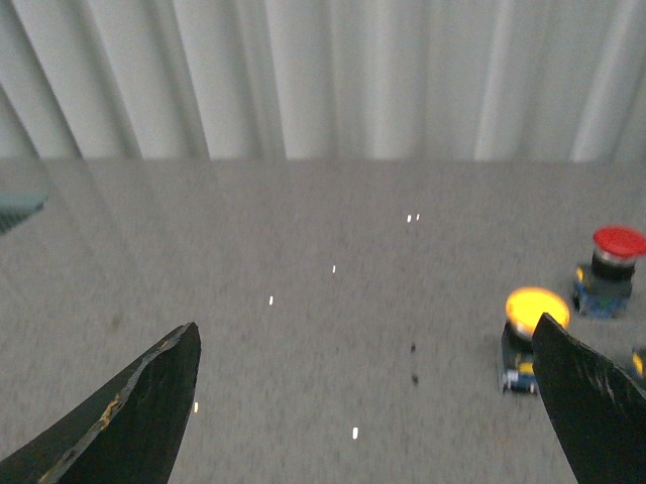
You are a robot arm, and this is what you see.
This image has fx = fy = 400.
Is it the yellow cap near (528, 303) or the red-capped button that's closer to the gripper fingers?
Answer: yellow cap
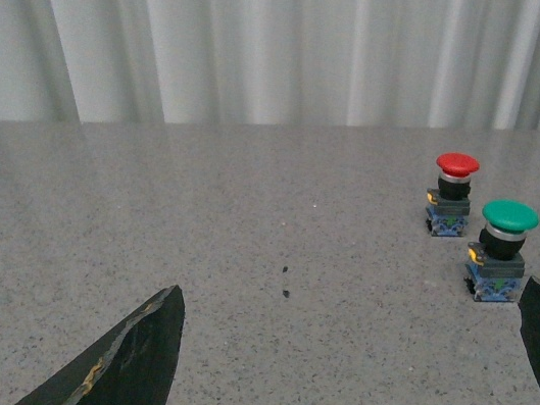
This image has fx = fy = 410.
Is it the red-capped button near (454, 163) or the green button near (513, 216) that's closer to the gripper fingers?
Answer: green button
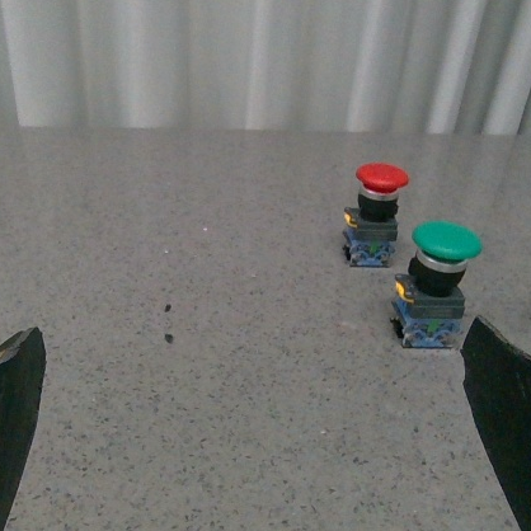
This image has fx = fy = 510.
Is it the red-capped button near (384, 178) or the green-capped button near (449, 241) that's closer to the gripper fingers?
Answer: green-capped button
